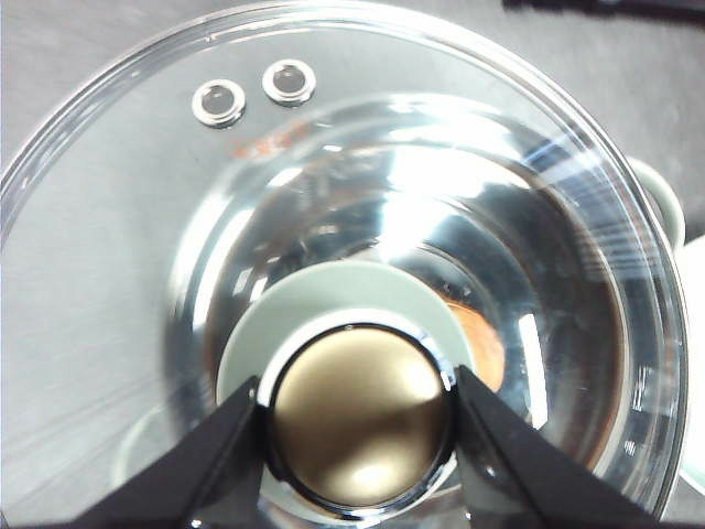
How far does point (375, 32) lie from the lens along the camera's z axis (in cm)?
16.6

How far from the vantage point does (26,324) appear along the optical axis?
14.33 inches

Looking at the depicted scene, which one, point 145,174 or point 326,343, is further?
point 145,174

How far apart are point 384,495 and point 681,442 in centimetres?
12.6

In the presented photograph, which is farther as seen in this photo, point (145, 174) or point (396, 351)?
point (145, 174)

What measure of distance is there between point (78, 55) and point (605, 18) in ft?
1.405

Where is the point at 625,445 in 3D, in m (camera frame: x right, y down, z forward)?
(0.096, 0.068, 0.188)

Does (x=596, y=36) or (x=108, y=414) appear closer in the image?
(x=108, y=414)

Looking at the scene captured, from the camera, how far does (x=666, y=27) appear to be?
42.6cm

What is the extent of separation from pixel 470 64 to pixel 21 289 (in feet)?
1.166

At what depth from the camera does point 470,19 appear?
0.416m

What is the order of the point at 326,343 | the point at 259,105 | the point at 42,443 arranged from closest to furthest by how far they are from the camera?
the point at 326,343 → the point at 259,105 → the point at 42,443

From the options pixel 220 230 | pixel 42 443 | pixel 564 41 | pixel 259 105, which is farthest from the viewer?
pixel 564 41

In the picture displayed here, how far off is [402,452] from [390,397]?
0.038ft

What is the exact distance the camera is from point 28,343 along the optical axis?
0.362 metres

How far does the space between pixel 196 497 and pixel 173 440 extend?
7.60 inches

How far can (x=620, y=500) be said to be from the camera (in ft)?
0.238

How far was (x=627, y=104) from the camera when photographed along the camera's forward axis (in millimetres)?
413

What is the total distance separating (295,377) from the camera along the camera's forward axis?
0.107 meters

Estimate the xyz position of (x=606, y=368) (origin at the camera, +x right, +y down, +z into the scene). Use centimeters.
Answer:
(9.4, 4.1, 19.8)

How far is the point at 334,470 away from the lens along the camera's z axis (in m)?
0.105

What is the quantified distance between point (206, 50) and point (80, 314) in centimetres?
28.4

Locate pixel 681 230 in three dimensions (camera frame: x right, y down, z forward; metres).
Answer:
(0.168, -0.018, 0.269)
